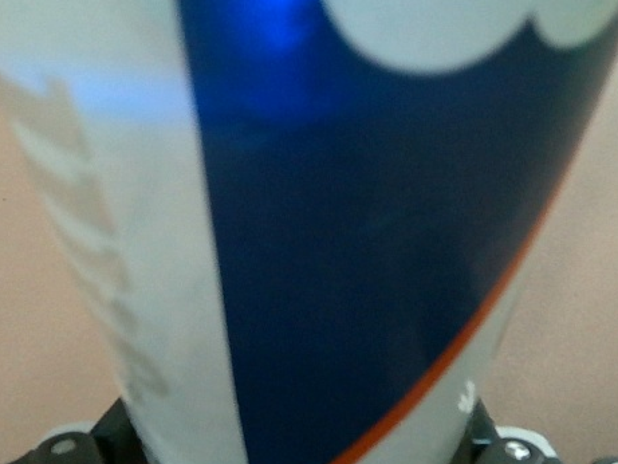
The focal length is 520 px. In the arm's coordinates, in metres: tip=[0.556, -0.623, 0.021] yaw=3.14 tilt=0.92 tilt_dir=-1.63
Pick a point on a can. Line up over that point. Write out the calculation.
Can: pixel (349, 176)
Spot straight below the gripper: (306, 406)
Gap right in the image ≈ 0.005 m
Gap up in the image ≈ -0.015 m (as if seen from straight overhead; perspective puts the point's pixel above the landing spot)
Image right, in the arm's axes = (cos(yaw), sin(yaw)) = (cos(3.14), sin(3.14)) = (-1.000, 0.002)
Image up, in the arm's axes = (-sin(yaw), cos(yaw)) = (-0.002, -1.000)
Move = gap right · image right + gap up · image up = 0.005 · (-1.000, 0.002) + (-0.015) · (-0.002, -1.000) = (-0.005, 0.015) m
Goal = tip + move = (0.556, -0.623) + (-0.005, 0.015) = (0.551, -0.608) m
Distance to move = √((-0.005)² + 0.015²) = 0.016 m
Already lined up (within 0.02 m)? 0.016 < 0.02, so yes
